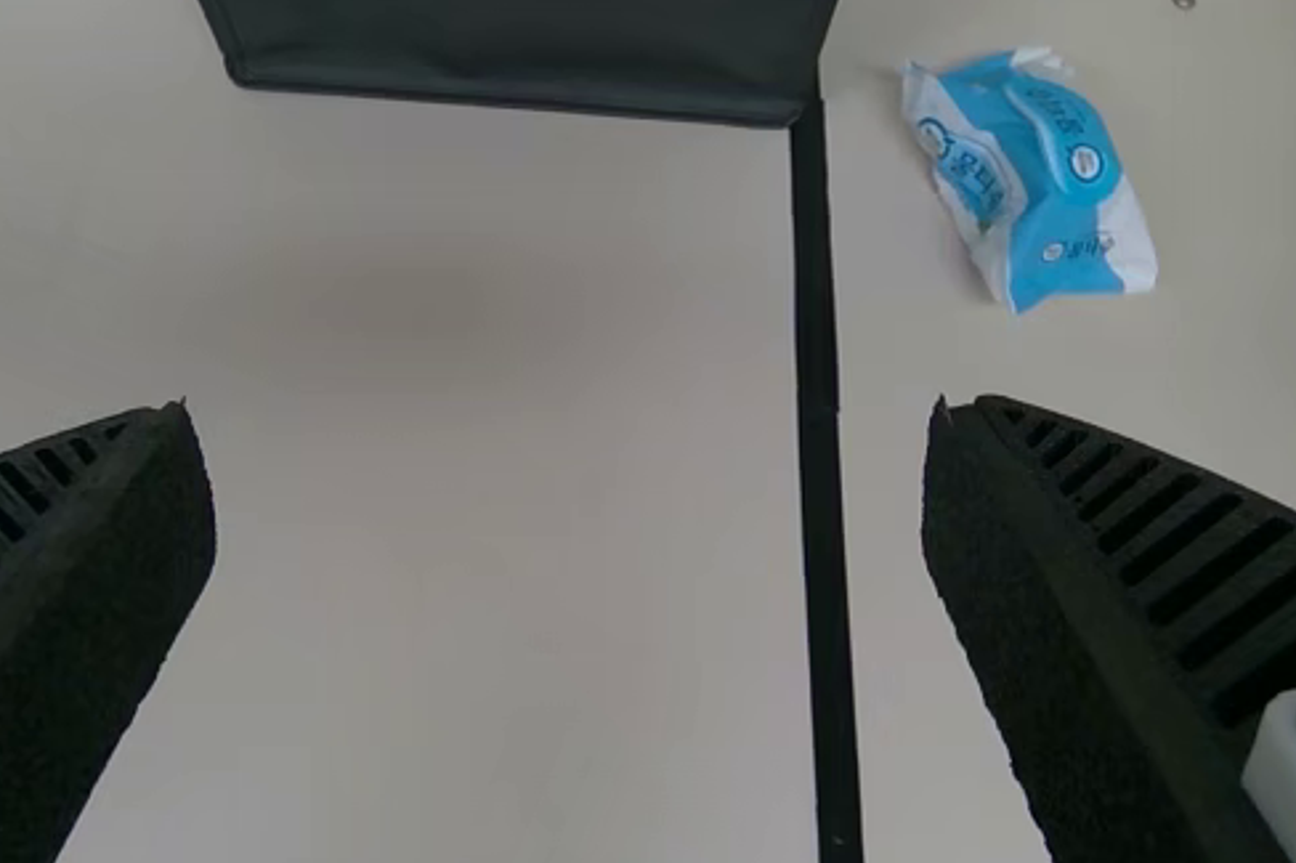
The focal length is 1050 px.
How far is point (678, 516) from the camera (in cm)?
45.3
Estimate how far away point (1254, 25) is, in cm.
60.6
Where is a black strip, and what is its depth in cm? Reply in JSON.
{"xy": [813, 272], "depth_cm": 50.9}
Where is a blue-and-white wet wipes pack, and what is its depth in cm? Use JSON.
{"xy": [1031, 184], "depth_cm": 47.1}
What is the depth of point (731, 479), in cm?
46.2
